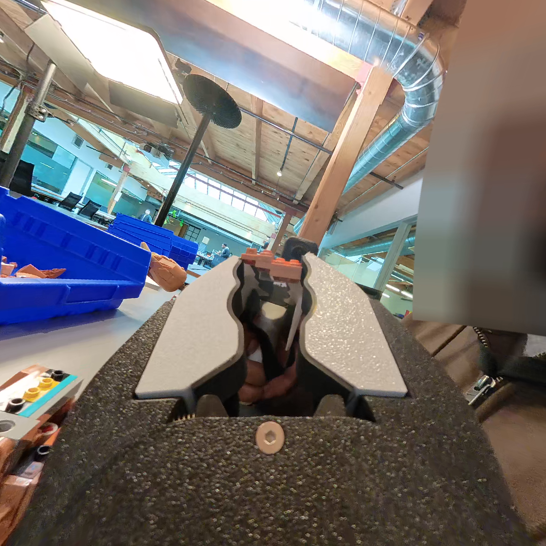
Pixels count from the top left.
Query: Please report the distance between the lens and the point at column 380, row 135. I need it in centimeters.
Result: 236.5 centimeters
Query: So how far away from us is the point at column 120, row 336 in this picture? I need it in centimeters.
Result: 29.7 centimeters
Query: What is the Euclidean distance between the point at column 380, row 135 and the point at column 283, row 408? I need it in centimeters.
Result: 278.6 centimeters
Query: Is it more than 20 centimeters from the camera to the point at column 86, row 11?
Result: yep
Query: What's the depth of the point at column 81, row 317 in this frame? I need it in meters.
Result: 0.302 meters
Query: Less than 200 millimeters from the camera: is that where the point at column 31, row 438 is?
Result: yep
